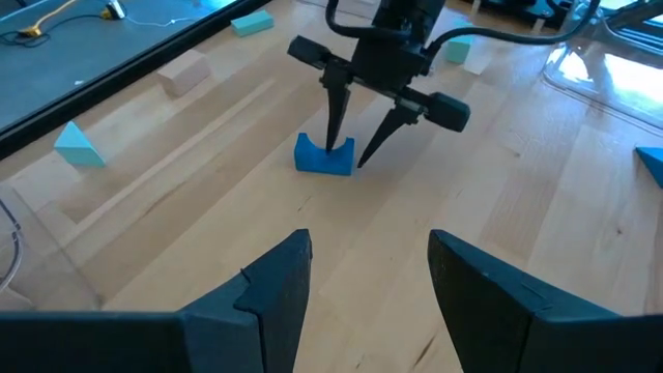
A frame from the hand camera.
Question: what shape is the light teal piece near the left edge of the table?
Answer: triangular, like a wedge

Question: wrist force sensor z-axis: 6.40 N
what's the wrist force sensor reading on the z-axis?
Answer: it's reading 6.40 N.

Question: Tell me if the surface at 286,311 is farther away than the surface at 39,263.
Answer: No.

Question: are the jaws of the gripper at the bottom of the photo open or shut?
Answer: open

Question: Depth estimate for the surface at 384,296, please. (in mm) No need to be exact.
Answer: 294 mm.

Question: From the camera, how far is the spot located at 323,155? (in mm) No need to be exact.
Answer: 368 mm.

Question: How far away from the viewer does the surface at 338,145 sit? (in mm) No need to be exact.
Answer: 396 mm.

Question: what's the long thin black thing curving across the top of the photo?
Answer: a cable

